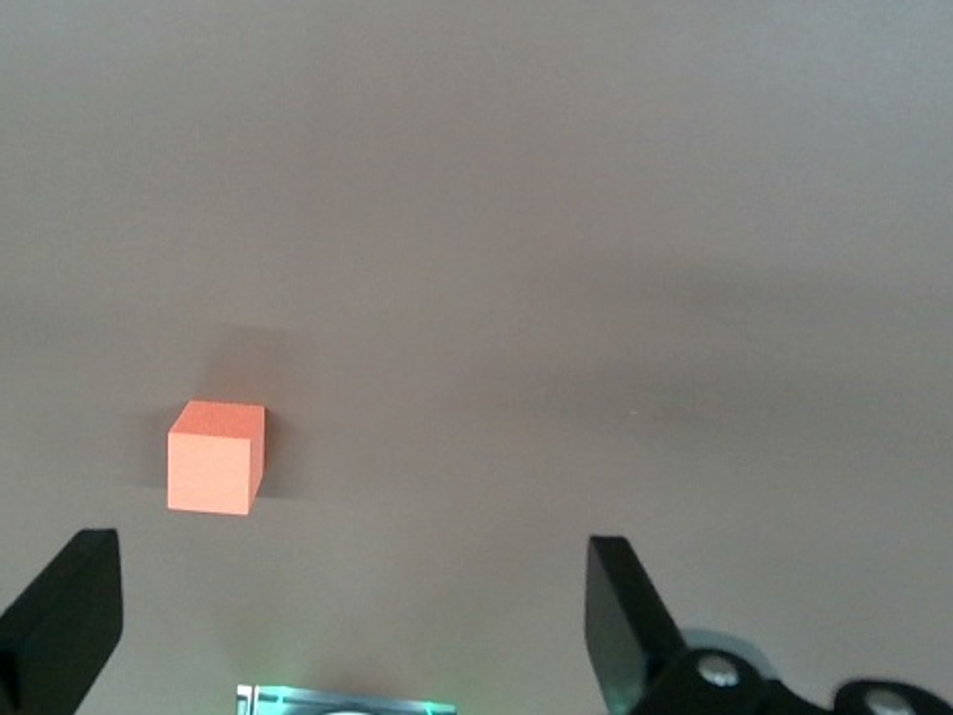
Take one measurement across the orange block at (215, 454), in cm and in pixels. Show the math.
Real span ≈ 8.2 cm
Edges: (213, 511), (218, 402)
Span in pixels = sqrt((218 - 213)^2 + (511 - 402)^2) = 109 px
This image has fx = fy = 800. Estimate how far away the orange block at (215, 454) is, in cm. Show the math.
Distance = focal length * real span / span in pixels = 800 * 8.2 / 109 = 60.2 cm
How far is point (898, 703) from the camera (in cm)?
9.5
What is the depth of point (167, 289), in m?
0.604
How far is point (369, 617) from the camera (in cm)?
67.8
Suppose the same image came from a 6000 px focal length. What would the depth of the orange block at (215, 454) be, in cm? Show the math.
Distance = focal length * real span / span in pixels = 6000 * 8.2 / 109 = 451.4 cm
